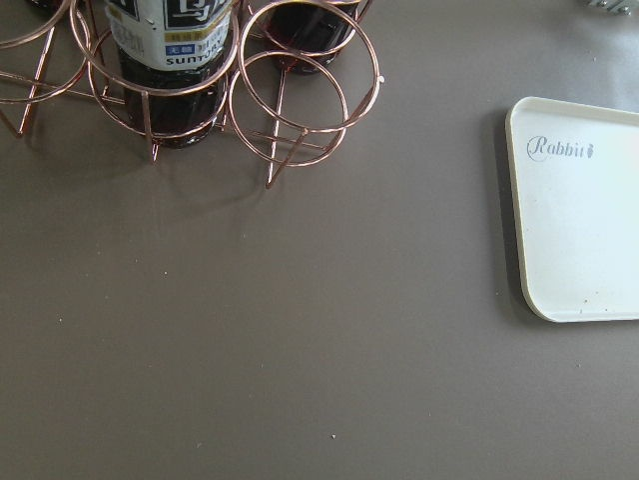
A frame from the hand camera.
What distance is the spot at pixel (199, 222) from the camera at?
13.9 inches.

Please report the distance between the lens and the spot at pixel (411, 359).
15.2 inches.

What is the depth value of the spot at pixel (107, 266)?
12.9 inches.

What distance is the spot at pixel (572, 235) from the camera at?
18.1 inches.

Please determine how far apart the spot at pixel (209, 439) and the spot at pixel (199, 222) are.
6.2 inches.

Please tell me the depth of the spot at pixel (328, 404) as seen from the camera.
14.1 inches.

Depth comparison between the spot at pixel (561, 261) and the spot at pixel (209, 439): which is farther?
The spot at pixel (561, 261).

